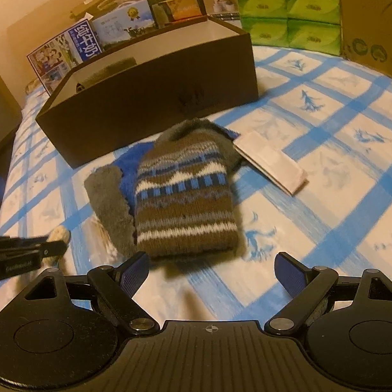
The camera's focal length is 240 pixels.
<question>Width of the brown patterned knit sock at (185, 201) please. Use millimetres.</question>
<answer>about 87 millimeters</answer>
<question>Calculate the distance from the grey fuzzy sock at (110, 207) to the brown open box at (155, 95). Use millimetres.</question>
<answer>about 177 millimeters</answer>
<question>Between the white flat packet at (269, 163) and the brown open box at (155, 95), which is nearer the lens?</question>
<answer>the white flat packet</answer>
